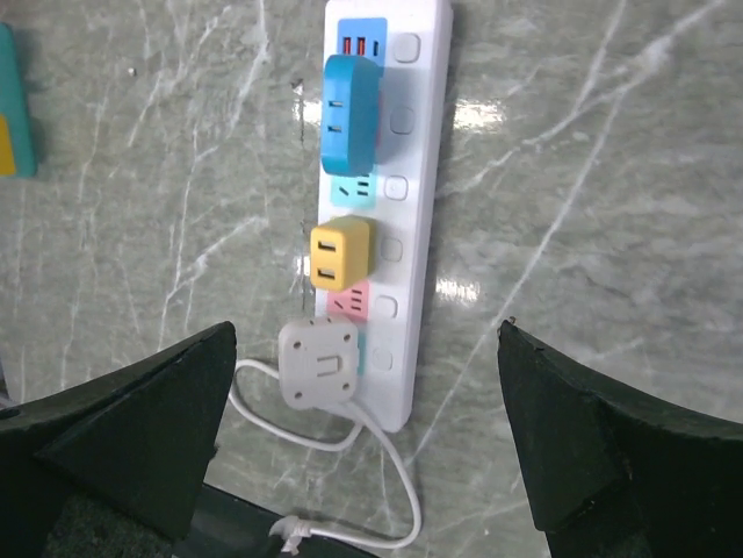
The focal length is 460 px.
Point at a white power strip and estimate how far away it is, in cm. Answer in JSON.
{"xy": [396, 198], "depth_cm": 30.0}
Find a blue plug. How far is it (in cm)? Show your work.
Pixel: (352, 76)
Edge pixels: (347, 176), (353, 56)
Apparent size = sqrt((353 - 347)^2 + (176 - 56)^2) = 120 px
Real size: about 6.2 cm
Distance from the camera = focal length * real size / apparent size = 460 * 6.2 / 120 = 23.8 cm
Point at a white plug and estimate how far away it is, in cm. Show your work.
Pixel: (318, 348)
Edge pixels: (279, 363), (358, 360)
Apparent size = sqrt((358 - 279)^2 + (363 - 360)^2) = 79 px
Real size: about 5.8 cm
Distance from the camera = focal length * real size / apparent size = 460 * 5.8 / 79 = 33.8 cm
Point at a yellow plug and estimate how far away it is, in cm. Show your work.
Pixel: (341, 243)
Edge pixels: (343, 216), (343, 290)
Apparent size = 290 - 216 = 74 px
Real size: about 4.8 cm
Distance from the camera = focal length * real size / apparent size = 460 * 4.8 / 74 = 29.8 cm
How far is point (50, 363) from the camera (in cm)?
58.3
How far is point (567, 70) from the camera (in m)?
0.269
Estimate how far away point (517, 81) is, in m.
0.281
